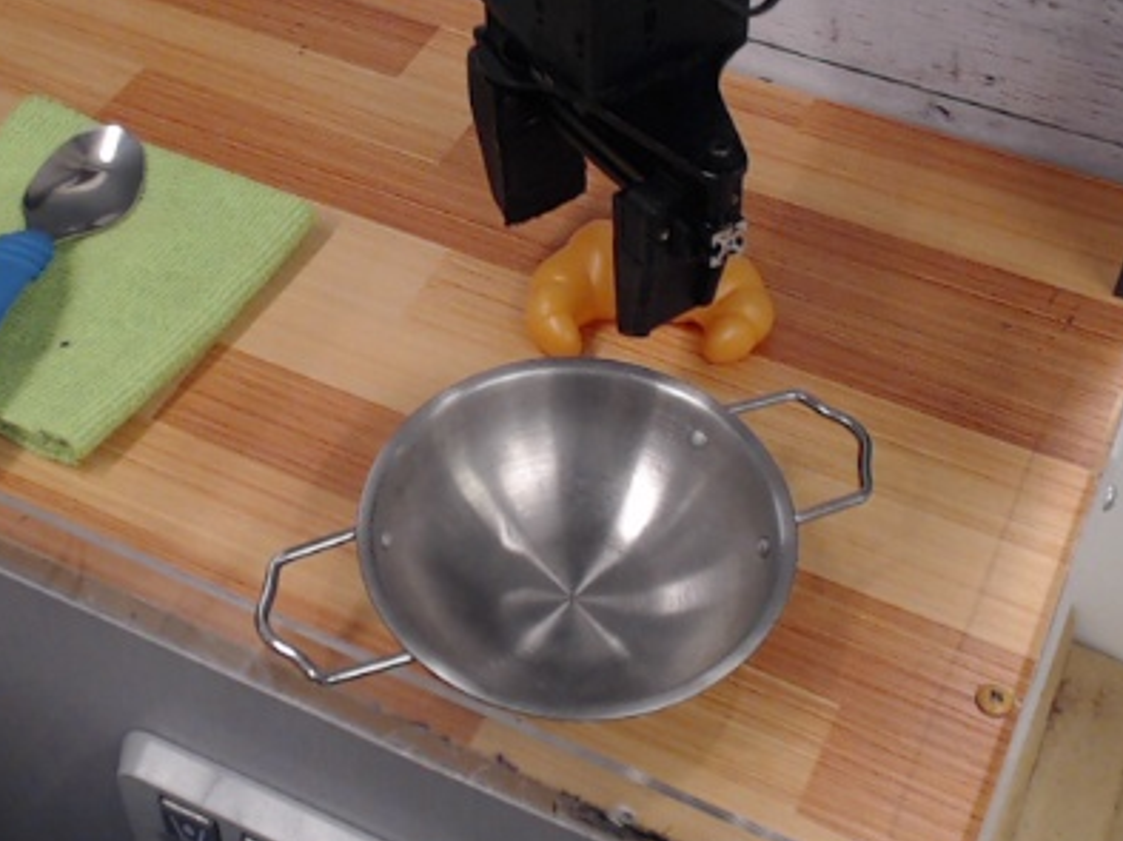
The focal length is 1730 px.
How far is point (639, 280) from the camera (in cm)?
41.5
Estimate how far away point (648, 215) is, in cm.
39.7
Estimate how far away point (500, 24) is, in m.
0.445
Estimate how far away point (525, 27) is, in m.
0.425
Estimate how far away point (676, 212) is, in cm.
39.9
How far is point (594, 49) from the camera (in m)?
0.393
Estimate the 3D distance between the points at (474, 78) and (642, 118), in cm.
6.7
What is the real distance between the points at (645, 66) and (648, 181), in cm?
2.7
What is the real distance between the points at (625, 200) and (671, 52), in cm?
3.7
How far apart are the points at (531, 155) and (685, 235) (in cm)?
6.9
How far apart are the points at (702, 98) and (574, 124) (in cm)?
4.2
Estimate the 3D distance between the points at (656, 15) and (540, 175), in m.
0.082
